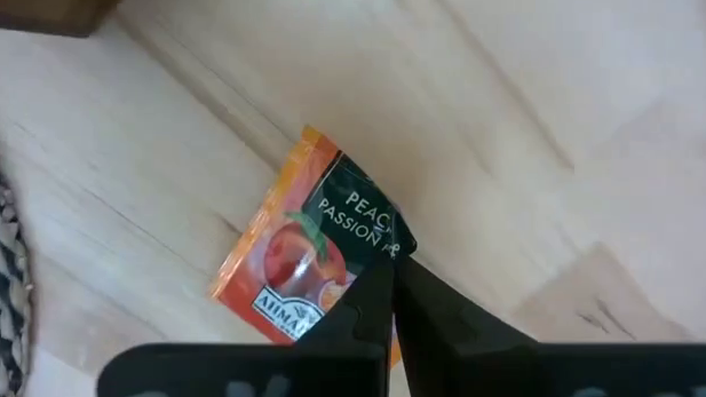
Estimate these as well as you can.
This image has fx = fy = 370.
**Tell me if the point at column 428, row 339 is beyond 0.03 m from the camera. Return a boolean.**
True

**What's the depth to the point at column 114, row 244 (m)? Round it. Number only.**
0.13

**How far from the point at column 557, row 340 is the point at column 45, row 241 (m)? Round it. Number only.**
0.20

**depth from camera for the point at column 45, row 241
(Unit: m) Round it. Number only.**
0.13

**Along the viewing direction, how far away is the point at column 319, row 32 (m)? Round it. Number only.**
0.11

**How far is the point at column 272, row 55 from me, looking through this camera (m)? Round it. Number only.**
0.12

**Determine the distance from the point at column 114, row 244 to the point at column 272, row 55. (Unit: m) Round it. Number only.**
0.09

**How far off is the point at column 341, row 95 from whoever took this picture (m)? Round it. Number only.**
0.12

